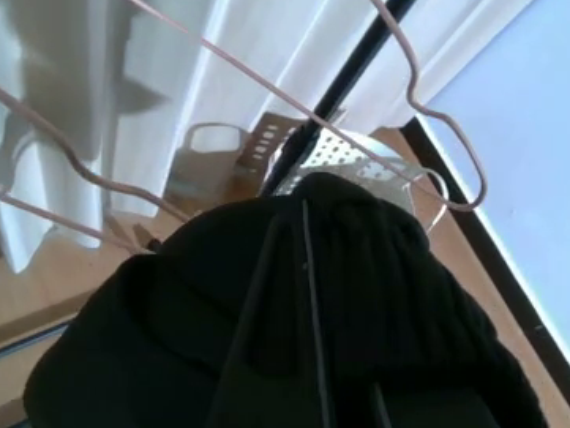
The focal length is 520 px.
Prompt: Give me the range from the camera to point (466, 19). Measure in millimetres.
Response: 1268 millimetres

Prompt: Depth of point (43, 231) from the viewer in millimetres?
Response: 1177 millimetres

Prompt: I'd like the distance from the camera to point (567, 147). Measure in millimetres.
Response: 1357 millimetres

